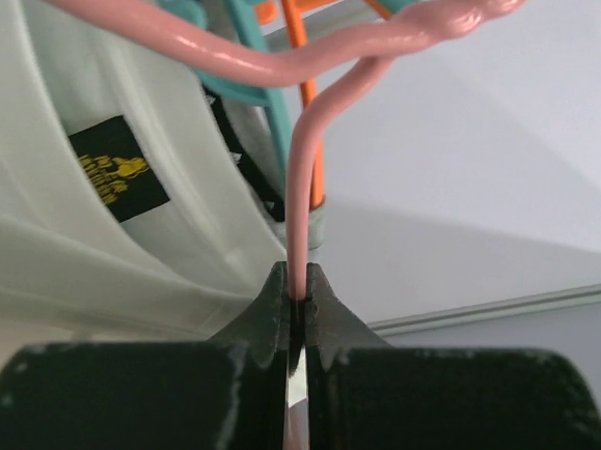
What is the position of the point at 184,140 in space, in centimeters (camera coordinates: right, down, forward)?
(-4.8, -3.5, 16.7)

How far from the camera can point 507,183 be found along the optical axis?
58.8 cm

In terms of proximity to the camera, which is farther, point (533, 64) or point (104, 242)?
point (533, 64)

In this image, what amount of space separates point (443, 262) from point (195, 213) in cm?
65.7

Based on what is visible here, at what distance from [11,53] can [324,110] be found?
10.6cm

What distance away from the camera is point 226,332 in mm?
85

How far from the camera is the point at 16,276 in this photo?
145 millimetres

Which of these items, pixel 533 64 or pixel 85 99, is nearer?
pixel 85 99

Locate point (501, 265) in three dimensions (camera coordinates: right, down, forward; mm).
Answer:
(376, 77, 752)

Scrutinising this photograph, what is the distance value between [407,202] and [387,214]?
0.037 meters

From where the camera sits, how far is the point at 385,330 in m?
0.926

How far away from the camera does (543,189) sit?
0.598 metres

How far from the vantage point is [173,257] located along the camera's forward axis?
0.193 metres

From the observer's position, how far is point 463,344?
2.815 feet

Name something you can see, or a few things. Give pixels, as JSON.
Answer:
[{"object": "teal hanger", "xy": [271, 116]}, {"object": "pale-pink hanger", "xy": [298, 194]}]

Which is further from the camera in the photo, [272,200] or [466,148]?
[466,148]

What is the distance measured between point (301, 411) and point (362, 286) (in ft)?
2.372

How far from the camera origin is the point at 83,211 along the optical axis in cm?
15.7
